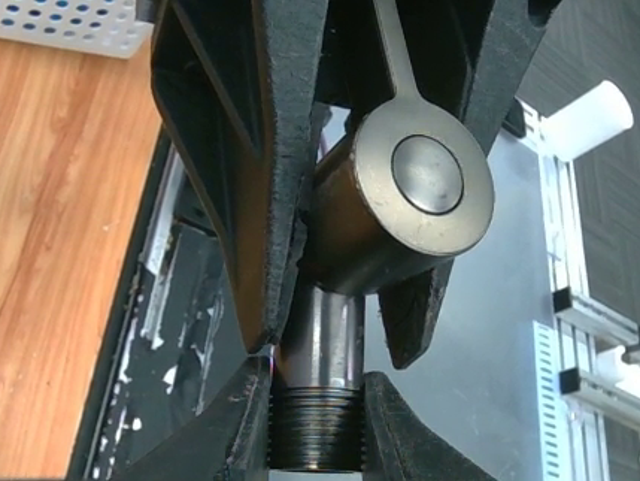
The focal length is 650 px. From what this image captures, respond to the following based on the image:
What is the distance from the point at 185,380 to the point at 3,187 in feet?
0.61

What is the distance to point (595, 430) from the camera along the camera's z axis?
0.76 metres

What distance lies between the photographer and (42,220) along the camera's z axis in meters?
0.46

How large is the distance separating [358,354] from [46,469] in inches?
13.24

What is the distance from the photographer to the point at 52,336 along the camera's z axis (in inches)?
16.89

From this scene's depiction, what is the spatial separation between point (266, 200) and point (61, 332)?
1.175 feet

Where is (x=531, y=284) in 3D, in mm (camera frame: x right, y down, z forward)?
(266, 56, 805)

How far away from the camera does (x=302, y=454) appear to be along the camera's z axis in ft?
0.40

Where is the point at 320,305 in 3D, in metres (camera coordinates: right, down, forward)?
(0.000, 0.013, 0.131)

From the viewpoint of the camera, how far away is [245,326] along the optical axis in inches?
5.24

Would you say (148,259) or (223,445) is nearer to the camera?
(223,445)

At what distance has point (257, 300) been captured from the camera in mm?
127

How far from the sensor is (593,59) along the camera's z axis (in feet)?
12.21

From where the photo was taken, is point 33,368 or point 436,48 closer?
point 436,48

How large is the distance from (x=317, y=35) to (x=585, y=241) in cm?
294.3

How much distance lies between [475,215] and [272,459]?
62 mm

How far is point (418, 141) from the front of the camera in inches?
4.54

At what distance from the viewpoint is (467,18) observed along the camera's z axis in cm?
13.6

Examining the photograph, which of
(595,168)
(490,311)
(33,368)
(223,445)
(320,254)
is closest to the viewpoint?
(223,445)

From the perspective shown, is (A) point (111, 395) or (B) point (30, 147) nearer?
(A) point (111, 395)

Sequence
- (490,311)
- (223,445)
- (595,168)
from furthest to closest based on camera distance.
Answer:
1. (595,168)
2. (490,311)
3. (223,445)

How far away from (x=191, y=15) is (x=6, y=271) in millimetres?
345

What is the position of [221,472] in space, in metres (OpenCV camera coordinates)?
(-0.012, 0.029, 0.079)
